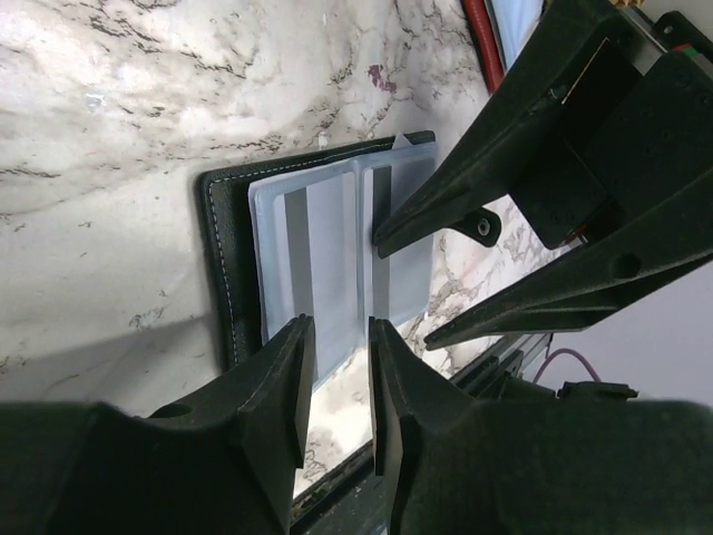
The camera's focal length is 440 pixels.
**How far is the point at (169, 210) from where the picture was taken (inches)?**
5.1 in

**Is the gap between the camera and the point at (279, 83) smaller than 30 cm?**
yes

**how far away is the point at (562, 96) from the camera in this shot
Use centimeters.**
16.4 cm

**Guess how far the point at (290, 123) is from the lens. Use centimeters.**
16.2 cm

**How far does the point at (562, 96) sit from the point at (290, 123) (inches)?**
4.1 in

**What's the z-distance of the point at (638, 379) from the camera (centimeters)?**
69.6 cm

